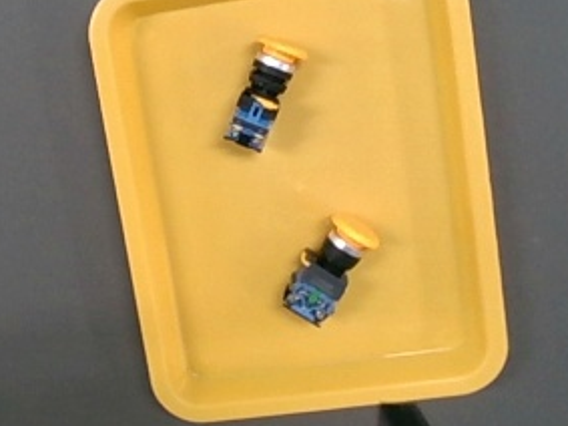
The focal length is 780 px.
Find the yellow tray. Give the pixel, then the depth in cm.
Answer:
[183, 193], 59.1 cm

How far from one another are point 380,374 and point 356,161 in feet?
0.526

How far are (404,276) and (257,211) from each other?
0.121 metres

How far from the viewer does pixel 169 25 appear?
0.564 m

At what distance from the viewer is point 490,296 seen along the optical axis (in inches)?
23.21

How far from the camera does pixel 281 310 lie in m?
0.611

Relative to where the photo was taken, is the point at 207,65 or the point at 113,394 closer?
the point at 207,65

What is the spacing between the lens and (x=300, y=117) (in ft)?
1.906

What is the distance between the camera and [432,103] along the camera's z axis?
581mm

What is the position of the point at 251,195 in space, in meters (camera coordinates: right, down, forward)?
(-0.025, -0.013, 0.592)

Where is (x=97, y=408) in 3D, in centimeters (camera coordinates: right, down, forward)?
(-15.2, 15.8, 62.6)

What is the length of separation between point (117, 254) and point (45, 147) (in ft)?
0.328

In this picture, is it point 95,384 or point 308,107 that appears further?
point 95,384

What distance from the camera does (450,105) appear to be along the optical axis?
0.575 m

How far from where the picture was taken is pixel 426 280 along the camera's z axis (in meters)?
0.608

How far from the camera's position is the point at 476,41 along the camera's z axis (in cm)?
57.1

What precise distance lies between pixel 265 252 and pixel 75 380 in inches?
7.39
